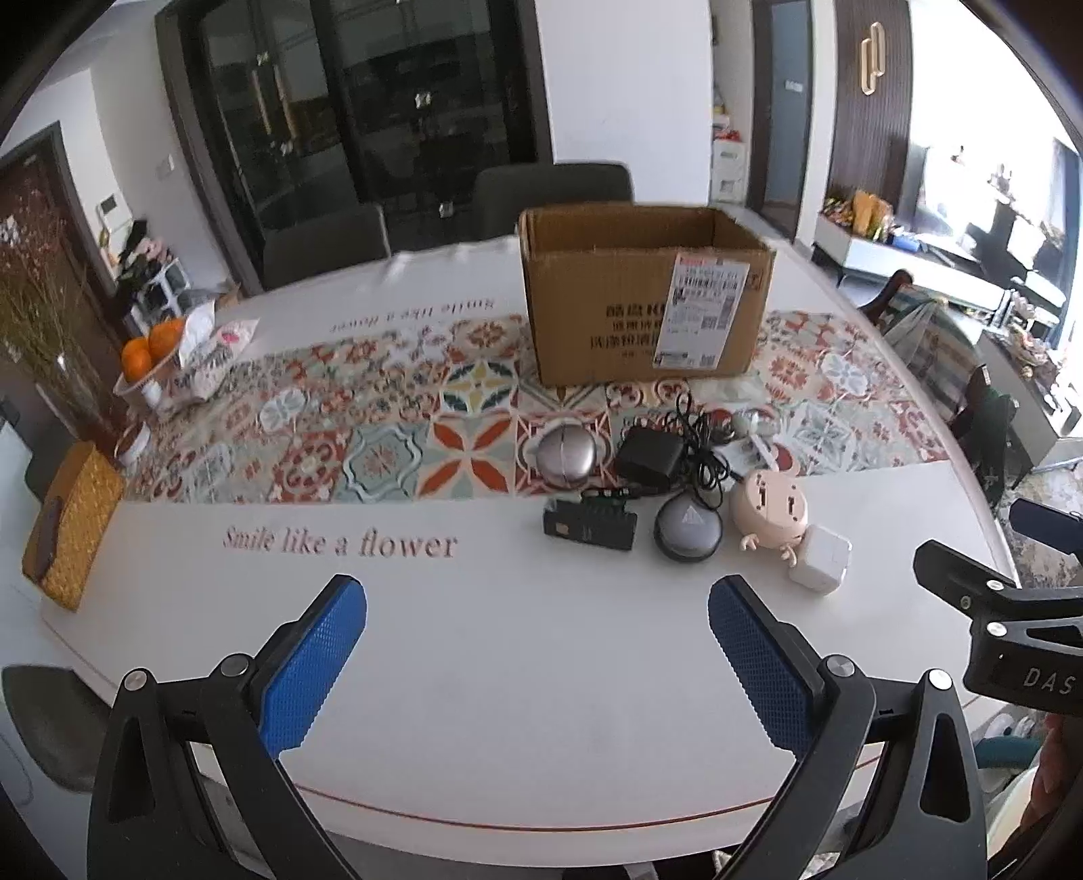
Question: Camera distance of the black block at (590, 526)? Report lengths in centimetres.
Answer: About 30.0 cm

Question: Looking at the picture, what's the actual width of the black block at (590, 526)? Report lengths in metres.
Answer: About 0.035 m

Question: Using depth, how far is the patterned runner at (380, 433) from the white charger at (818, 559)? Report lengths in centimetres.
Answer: About 42.2 cm

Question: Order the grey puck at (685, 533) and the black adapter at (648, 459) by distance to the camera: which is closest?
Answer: The grey puck

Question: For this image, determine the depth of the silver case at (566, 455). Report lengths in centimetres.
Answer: About 33.8 cm

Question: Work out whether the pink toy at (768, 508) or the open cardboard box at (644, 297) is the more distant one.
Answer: The open cardboard box

